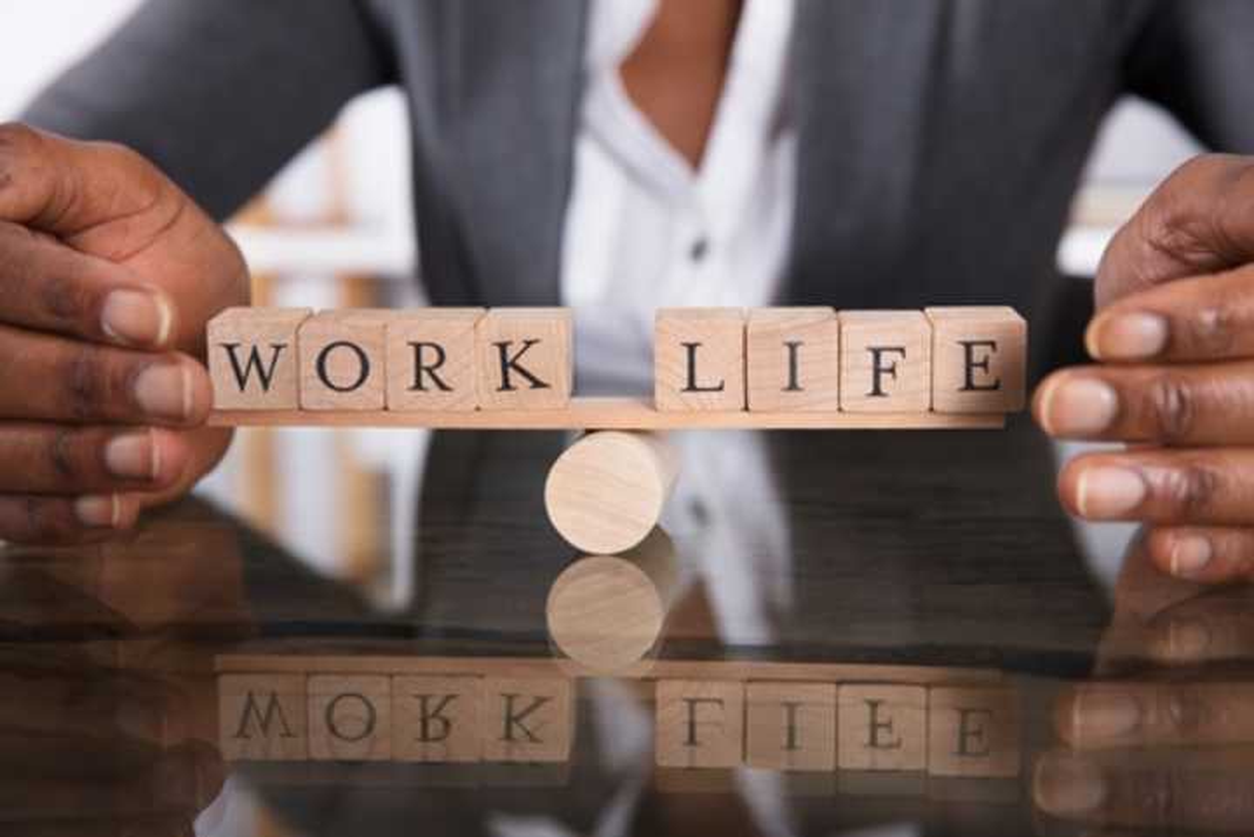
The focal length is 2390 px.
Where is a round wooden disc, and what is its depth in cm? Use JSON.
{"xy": [610, 489], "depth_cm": 52.1}
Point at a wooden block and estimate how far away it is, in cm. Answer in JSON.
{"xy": [977, 359], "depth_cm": 52.1}
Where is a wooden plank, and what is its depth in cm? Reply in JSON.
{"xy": [579, 418], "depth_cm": 52.8}
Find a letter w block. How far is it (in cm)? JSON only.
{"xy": [255, 357], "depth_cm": 53.1}
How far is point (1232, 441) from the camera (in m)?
0.489
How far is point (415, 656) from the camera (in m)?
0.455
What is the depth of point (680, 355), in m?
0.522
